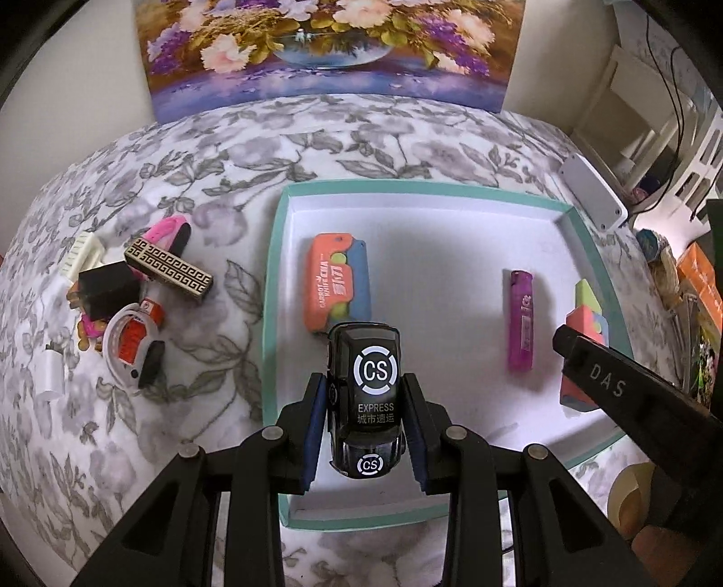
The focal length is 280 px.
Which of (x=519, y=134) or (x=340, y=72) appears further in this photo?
(x=519, y=134)

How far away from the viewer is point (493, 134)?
0.305 meters

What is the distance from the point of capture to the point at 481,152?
27.8 cm

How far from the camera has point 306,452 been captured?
7.4cm

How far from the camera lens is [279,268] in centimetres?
17.3

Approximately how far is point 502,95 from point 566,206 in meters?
0.262

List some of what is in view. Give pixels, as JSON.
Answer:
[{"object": "floral painting", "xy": [330, 50]}, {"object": "white plug", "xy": [51, 375]}, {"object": "black block", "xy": [109, 291]}]

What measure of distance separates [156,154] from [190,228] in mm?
212

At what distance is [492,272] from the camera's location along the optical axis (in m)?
0.207

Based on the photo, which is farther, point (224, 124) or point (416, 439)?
point (224, 124)

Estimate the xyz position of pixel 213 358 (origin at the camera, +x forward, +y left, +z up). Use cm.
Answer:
(17.1, 10.2, -3.3)

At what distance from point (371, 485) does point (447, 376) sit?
0.280 ft

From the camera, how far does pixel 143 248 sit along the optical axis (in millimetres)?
161

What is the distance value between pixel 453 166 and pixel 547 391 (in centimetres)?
24.0

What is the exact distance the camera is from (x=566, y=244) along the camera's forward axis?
229 millimetres

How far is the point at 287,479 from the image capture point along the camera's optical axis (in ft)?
0.212

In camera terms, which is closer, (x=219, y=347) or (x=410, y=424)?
(x=410, y=424)

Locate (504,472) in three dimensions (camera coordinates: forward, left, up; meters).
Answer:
(0.064, -0.043, -0.048)
